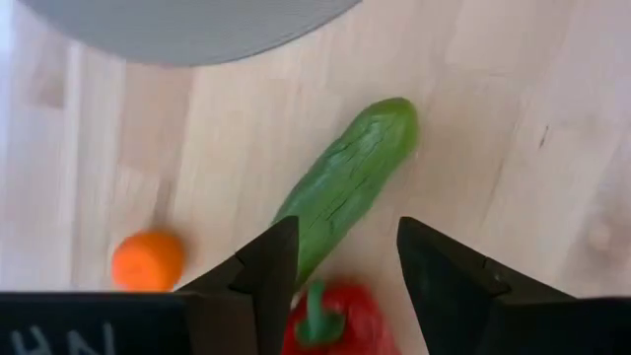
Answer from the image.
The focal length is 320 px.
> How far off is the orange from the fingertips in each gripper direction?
left by 0.111 m, down by 0.053 m, forward by 0.064 m
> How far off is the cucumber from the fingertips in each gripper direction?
right by 0.005 m, up by 0.003 m, forward by 0.045 m
